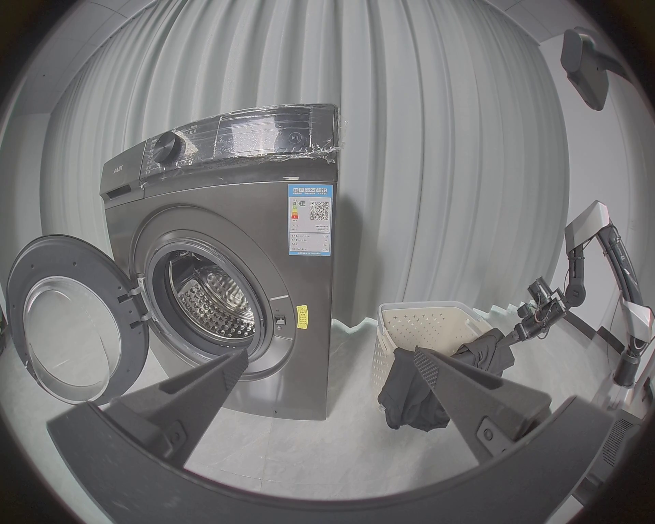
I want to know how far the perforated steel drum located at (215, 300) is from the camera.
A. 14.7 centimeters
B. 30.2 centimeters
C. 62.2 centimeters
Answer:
C.
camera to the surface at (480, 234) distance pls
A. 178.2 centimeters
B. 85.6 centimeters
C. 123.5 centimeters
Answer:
B.
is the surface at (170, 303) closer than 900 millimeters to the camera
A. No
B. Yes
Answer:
B.
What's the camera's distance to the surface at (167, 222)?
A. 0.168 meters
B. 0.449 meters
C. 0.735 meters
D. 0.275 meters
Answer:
D.
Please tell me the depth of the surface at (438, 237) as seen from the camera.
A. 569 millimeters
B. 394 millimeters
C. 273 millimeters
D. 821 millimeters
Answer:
D.
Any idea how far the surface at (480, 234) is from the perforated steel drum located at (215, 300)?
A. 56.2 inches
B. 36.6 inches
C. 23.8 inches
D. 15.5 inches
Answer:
A.
